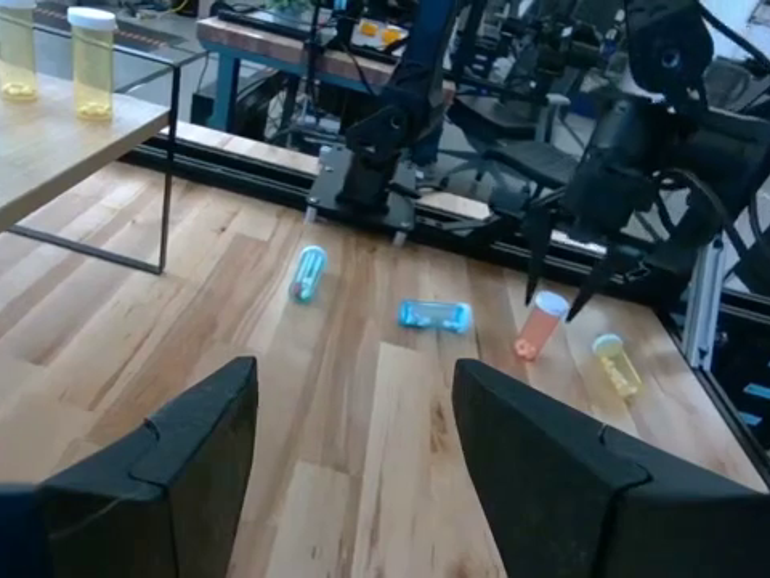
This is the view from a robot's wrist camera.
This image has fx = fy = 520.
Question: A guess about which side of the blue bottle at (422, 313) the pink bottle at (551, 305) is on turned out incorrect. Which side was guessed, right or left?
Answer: left

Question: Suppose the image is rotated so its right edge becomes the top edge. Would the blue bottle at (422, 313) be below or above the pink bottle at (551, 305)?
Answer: below

